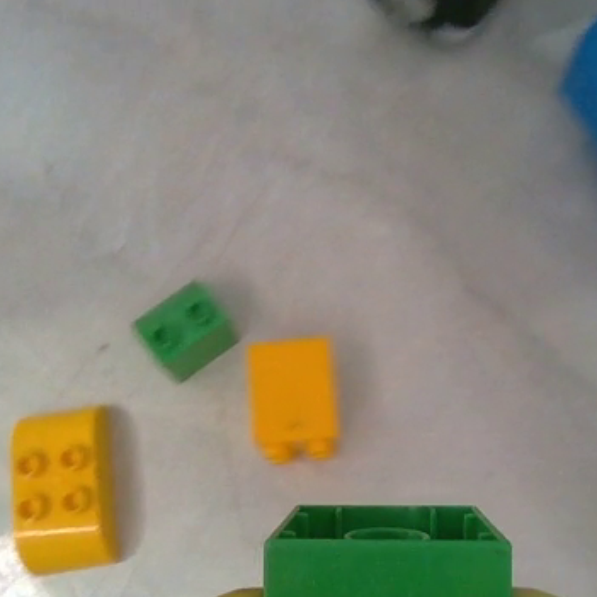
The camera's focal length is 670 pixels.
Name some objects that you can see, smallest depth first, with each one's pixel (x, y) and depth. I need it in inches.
1. yellow toy block: [293, 386], 9.8 in
2. yellow toy block: [62, 466], 9.8 in

